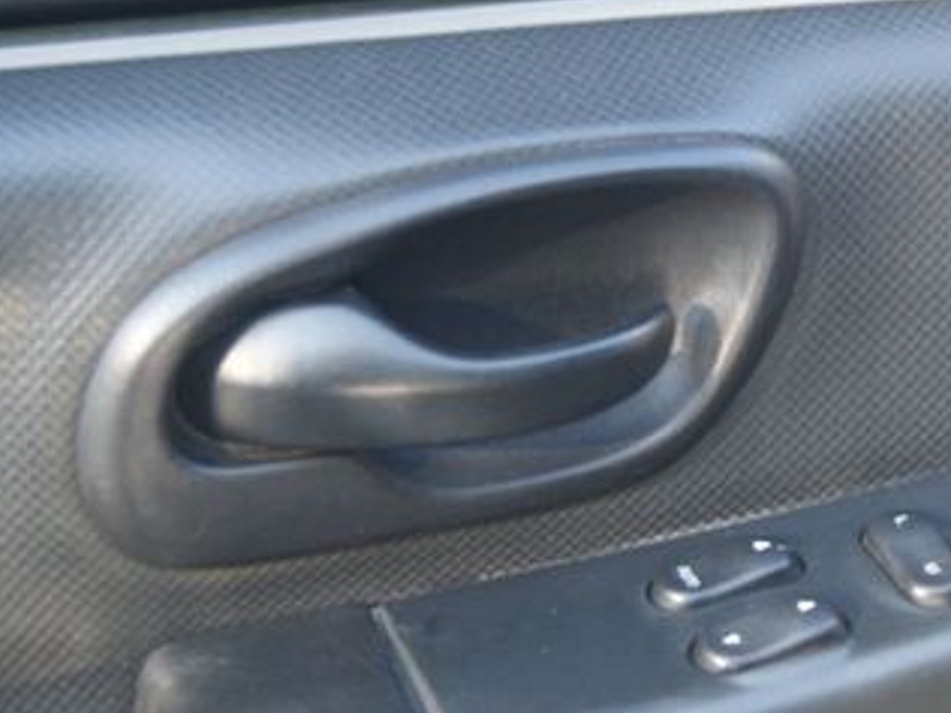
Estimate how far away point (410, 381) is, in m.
0.67
